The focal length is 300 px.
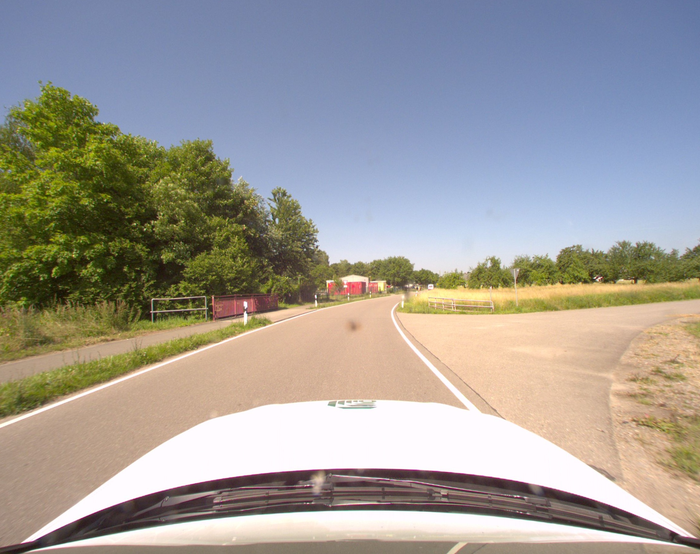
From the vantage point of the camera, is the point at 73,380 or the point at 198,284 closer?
the point at 73,380

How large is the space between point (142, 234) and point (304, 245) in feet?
58.0

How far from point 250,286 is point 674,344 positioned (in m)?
19.2

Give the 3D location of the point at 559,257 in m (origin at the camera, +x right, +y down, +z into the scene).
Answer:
(45.22, -4.11, 65.00)

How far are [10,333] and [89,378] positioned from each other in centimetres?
501

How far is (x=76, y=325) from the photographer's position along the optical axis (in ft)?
31.3

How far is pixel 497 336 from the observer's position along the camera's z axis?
9.26m

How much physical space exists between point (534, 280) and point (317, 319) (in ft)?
204

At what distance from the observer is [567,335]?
8.91 metres

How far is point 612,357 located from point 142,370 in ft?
31.3

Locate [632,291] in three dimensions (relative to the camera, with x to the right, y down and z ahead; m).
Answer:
(31.92, 1.69, 34.01)

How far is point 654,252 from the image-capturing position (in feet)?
182

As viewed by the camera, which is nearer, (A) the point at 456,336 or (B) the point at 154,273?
(A) the point at 456,336

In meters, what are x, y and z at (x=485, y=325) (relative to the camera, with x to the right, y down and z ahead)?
(5.43, 1.95, 12.01)

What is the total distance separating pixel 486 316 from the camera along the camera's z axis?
15.9m

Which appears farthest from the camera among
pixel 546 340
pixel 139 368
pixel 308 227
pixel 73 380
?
pixel 308 227

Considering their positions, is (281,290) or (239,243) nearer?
(239,243)

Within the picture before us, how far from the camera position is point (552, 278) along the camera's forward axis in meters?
63.1

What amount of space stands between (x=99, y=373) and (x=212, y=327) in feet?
22.9

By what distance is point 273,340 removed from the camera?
8.92 m

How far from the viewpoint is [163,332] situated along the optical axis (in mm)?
10789

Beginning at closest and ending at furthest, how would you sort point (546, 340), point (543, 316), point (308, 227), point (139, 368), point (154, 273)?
1. point (139, 368)
2. point (546, 340)
3. point (543, 316)
4. point (154, 273)
5. point (308, 227)

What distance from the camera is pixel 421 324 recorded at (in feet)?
42.7
